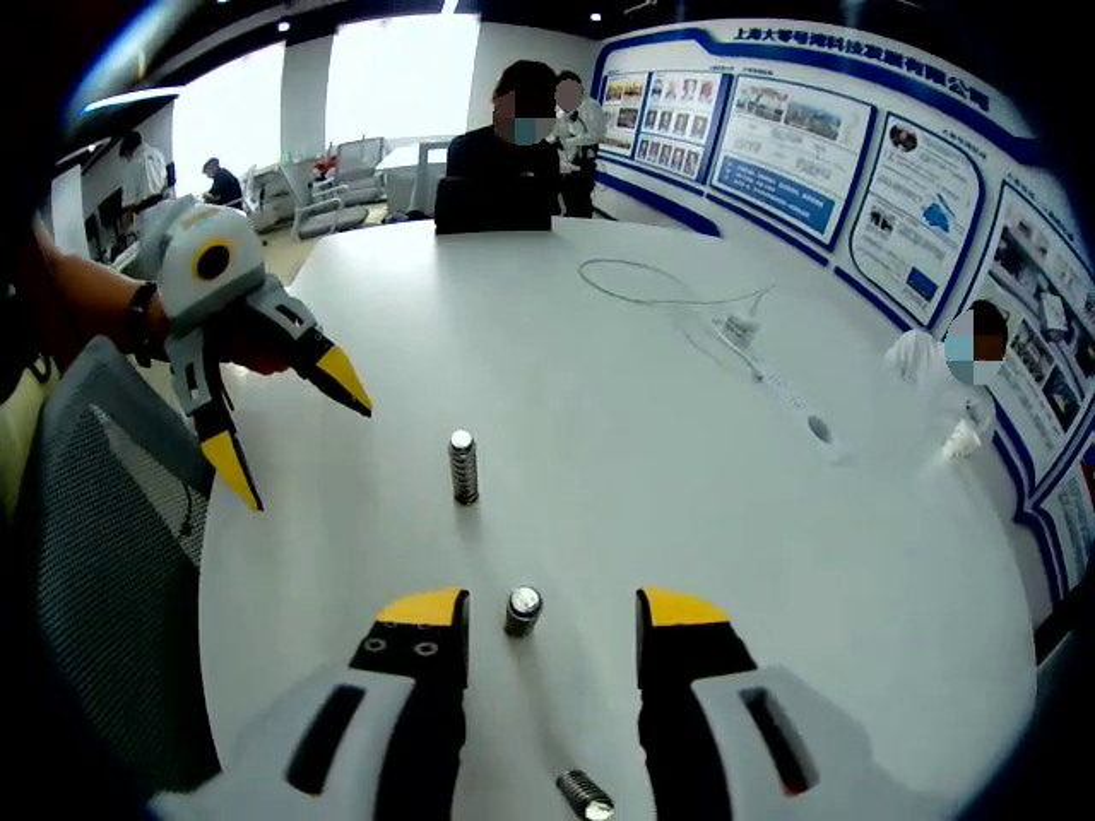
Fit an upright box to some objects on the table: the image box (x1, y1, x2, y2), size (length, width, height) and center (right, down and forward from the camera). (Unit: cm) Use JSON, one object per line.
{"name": "metal screw", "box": [503, 587, 542, 638], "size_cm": [1.3, 1.3, 5.8], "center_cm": [-1.3, 9.9, 15.1]}
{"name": "metal screw", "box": [448, 429, 479, 505], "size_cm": [1.3, 1.2, 5.8], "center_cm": [-4.8, 3.8, 20.6]}

